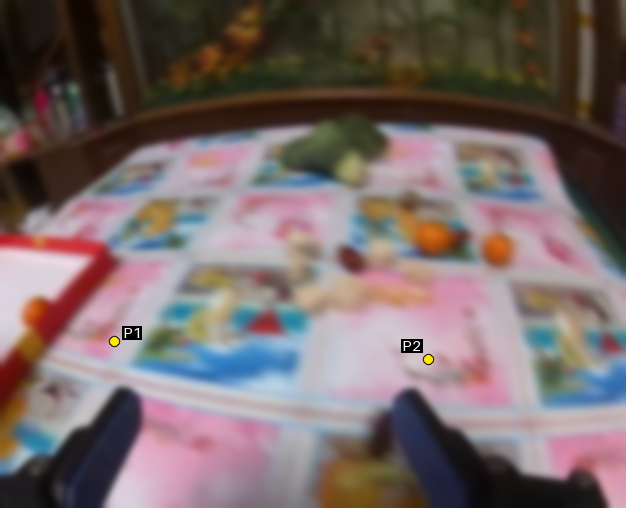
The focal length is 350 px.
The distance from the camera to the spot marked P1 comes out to 9.7 in.
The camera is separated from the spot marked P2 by 8.7 in.
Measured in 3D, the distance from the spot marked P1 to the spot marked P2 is 9.5 in.
